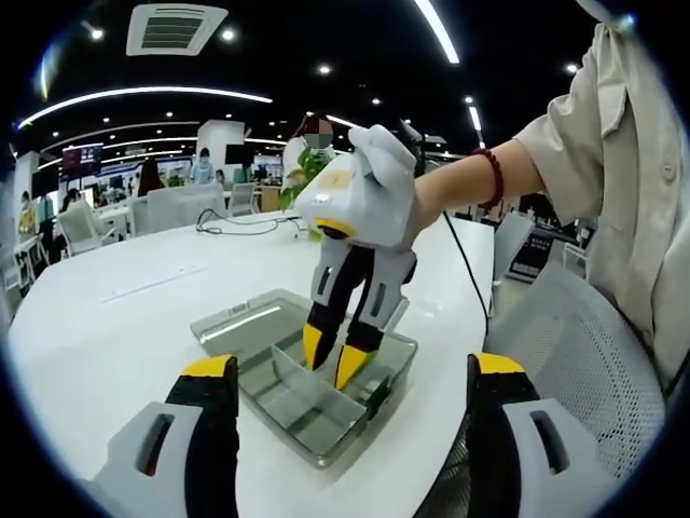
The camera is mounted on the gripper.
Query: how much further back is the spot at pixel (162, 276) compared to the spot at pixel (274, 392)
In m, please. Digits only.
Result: 0.195
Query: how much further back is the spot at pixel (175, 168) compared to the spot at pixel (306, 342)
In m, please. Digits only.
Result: 3.973
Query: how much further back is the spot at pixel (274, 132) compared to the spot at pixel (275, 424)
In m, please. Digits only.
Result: 4.938
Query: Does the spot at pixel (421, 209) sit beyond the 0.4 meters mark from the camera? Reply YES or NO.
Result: NO
